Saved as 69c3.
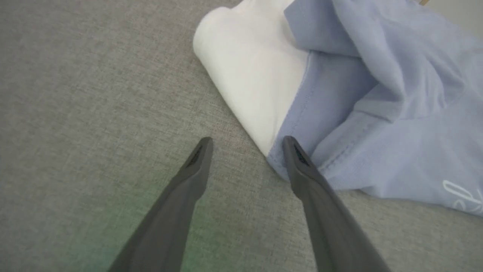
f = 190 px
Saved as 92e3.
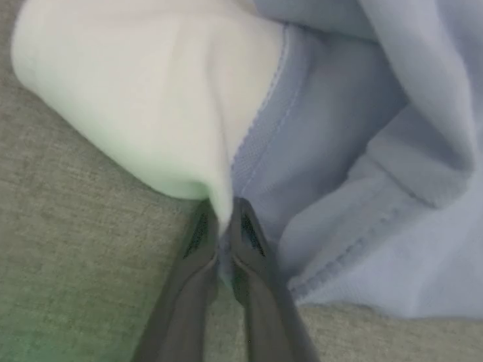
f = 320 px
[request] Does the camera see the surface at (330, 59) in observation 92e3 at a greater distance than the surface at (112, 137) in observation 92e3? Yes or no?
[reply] Yes.
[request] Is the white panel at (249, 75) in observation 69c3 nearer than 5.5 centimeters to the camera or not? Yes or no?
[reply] No.
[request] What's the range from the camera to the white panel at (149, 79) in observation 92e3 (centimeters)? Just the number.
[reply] 8.8
